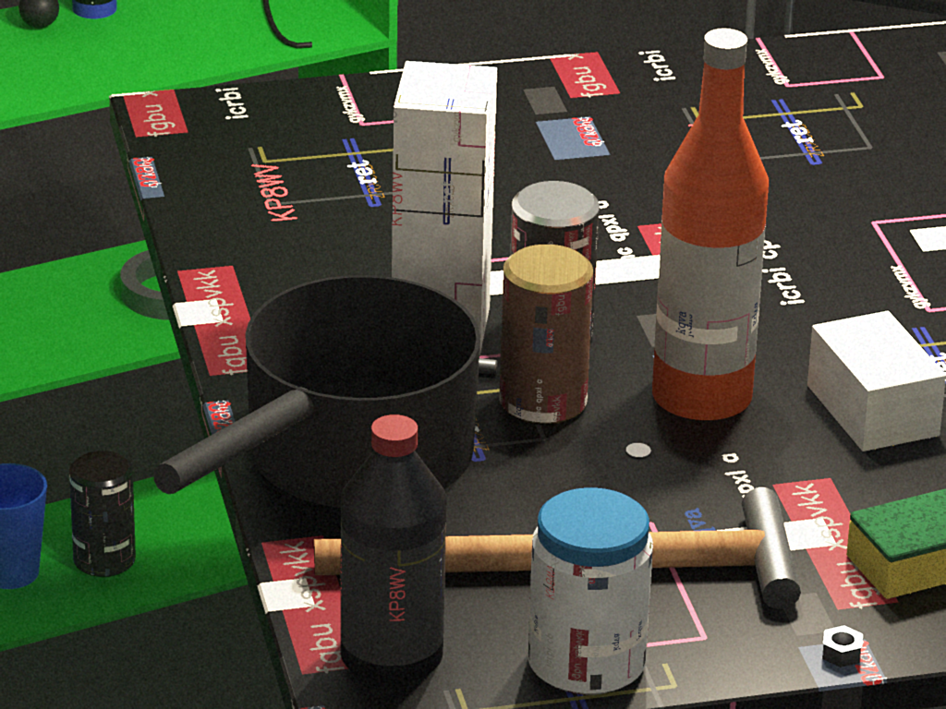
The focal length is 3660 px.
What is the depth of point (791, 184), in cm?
304.1
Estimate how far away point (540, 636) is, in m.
2.44
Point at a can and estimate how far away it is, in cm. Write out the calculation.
Location: (545, 334)
Edge pixels: (543, 424), (548, 245)
Size in the image = √((548 - 543)² + (424 - 245)²) = 179 px
True size ≈ 13.4 cm
Depth = focal length · true size / size in the image = 3660 · 13.4 / 179 = 274.0 cm
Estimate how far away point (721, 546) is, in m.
2.56
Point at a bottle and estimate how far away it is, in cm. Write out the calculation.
Location: (711, 249)
Edge pixels: (662, 220), (764, 228)
Size in the image = √((764 - 662)² + (228 - 220)²) = 102 px
True size ≈ 7.5 cm
Depth = focal length · true size / size in the image = 3660 · 7.5 / 102 = 269.1 cm
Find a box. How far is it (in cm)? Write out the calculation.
Location: (445, 181)
Edge pixels: (392, 206), (491, 209)
Size in the image = √((491 - 392)² + (209 - 206)²) = 99 px
True size ≈ 7.5 cm
Depth = focal length · true size / size in the image = 3660 · 7.5 / 99 = 277.3 cm
